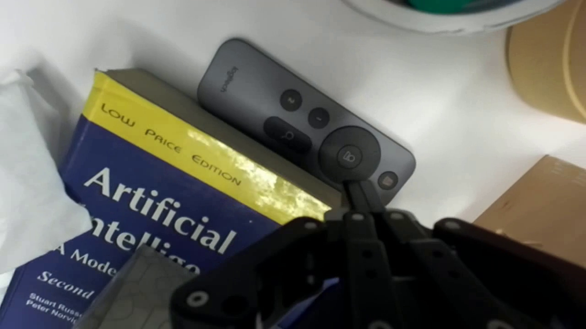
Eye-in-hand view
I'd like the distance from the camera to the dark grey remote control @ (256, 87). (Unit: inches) Roughly 7.7 in from the viewpoint.
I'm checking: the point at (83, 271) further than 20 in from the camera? No.
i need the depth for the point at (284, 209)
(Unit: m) It's about 0.181 m away.
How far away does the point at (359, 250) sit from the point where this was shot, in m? Close to 0.099 m.
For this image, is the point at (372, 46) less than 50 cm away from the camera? Yes.
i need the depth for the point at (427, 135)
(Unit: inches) 8.3 in, roughly.
